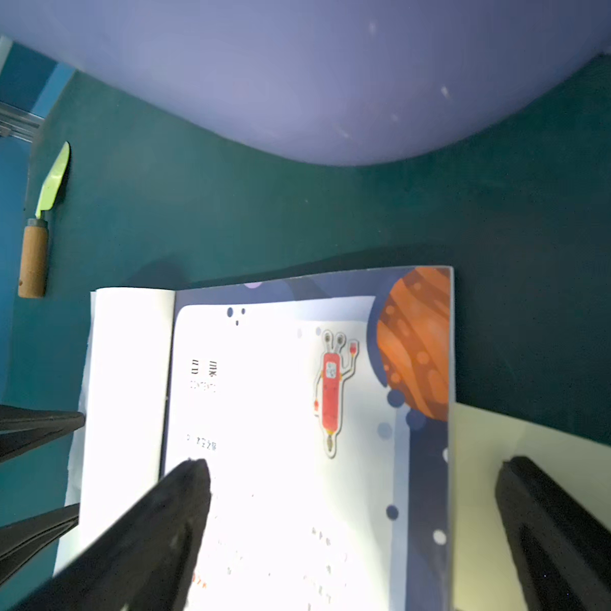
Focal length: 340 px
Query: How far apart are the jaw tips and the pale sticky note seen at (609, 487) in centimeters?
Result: 6.8 centimeters.
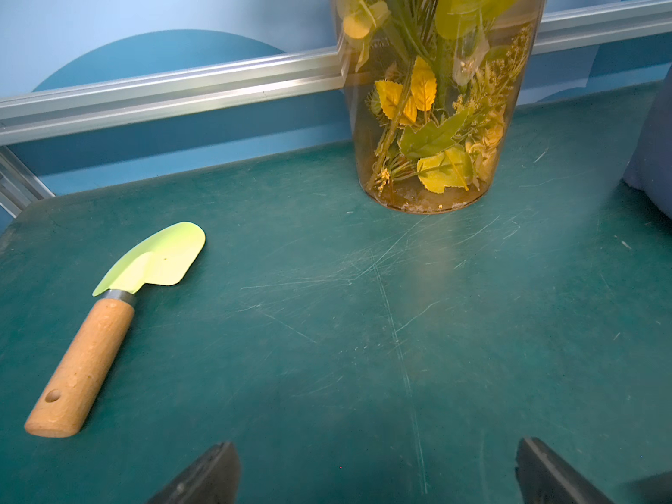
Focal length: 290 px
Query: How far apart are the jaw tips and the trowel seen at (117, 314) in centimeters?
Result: 20.0 centimeters.
